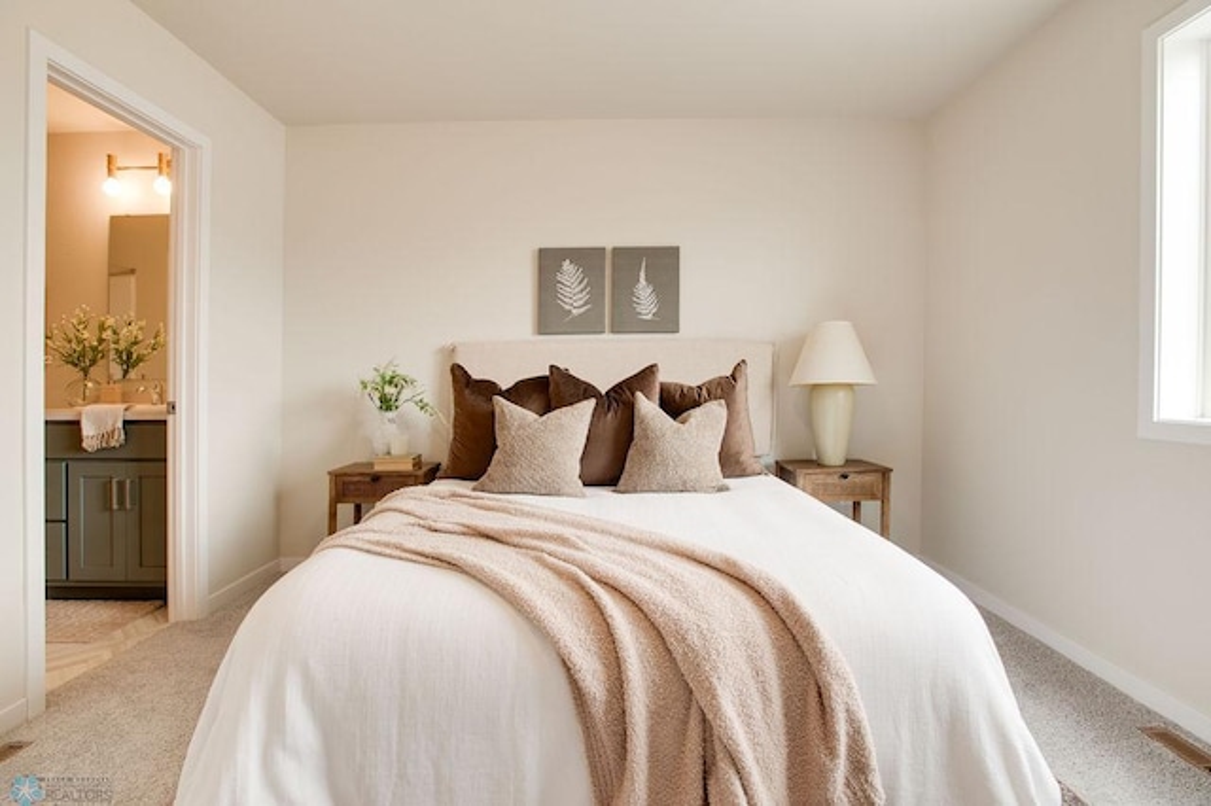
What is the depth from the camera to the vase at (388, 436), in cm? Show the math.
Edges: (394, 411), (394, 456)
Actual size across the line of sight ≈ 25.1 cm
Apparent size = 456 - 411 = 45 px
Focal length ≈ 620 px
Distance = focal length * actual size / apparent size = 620 * 25.1 / 45 = 345.8 cm
